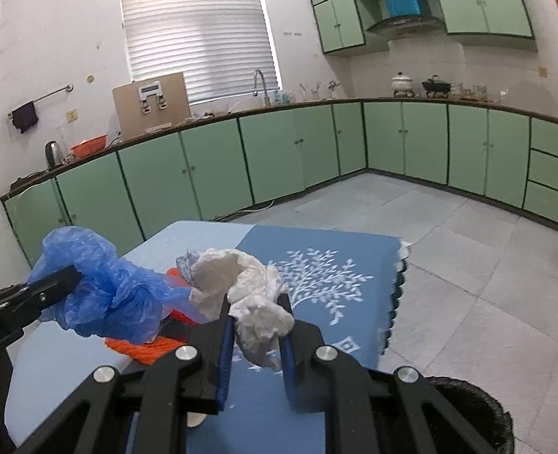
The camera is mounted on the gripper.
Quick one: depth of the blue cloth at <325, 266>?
Looks like 0.454 m.
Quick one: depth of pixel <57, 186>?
Looks like 1.183 m.
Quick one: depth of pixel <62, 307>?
Looks like 0.123 m.
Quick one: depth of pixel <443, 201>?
Looks like 1.796 m.
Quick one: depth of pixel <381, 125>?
Looks like 2.302 m.
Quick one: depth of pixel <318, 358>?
Looks like 0.074 m.
